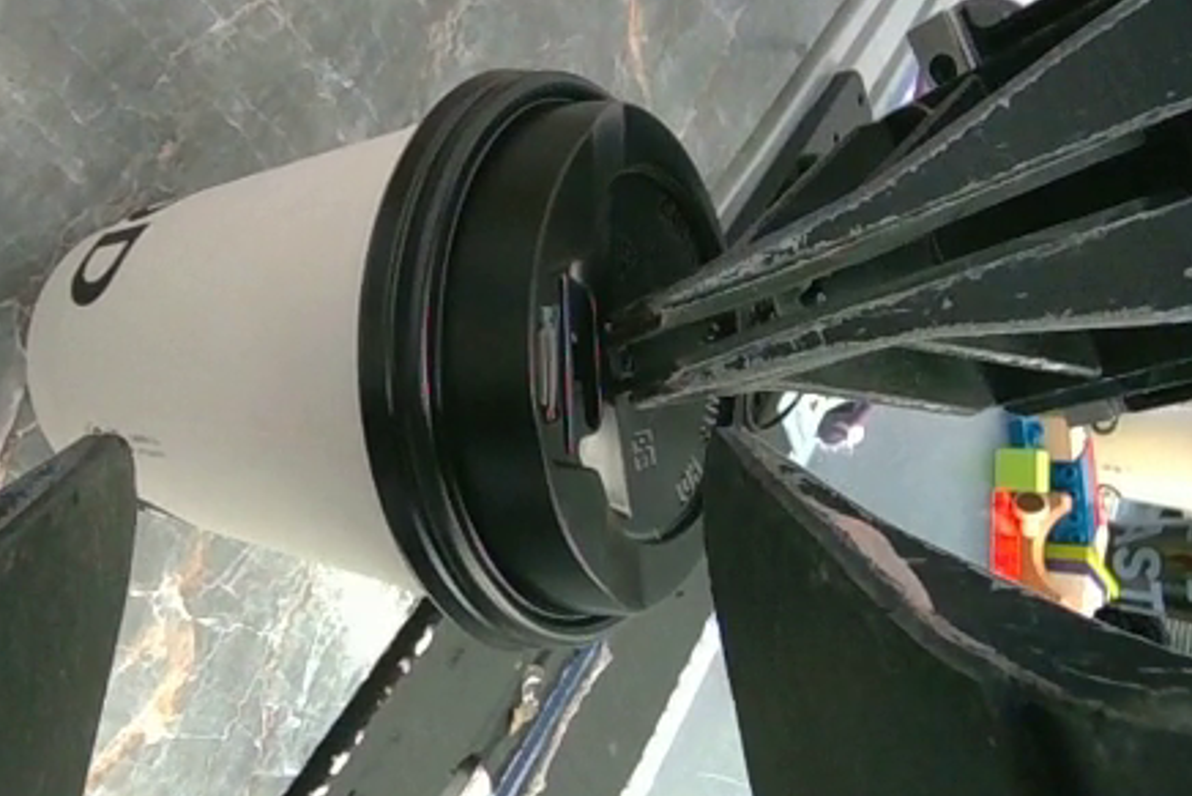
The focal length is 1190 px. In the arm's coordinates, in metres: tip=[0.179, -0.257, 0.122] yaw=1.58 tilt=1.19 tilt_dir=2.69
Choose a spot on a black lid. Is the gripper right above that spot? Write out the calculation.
Black lid: at (550, 211)
Spot straight below the gripper: (358, 457)
Offset right in the image ≈ 0.016 m
Offset up in the image ≈ 0.032 m
Image right, in the arm's axes = (cos(yaw), sin(yaw)) = (cos(1.58), sin(1.58)) = (-0.009, 1.000)
Image up, in the arm's axes = (-sin(yaw), cos(yaw)) = (-1.000, -0.009)
Move = offset right * image right + offset up * image up = 0.016 * (-0.009, 1.000) + 0.032 * (-1.000, -0.009) = (-0.032, 0.016) m
Goal = tip + move = (0.179, -0.257) + (-0.032, 0.016) = (0.147, -0.241) m
Length of the move = sqrt((-0.032)^2 + 0.016^2) = 0.036 m
Lined up (within 0.02 m)? 0.036 >= 0.02, so no
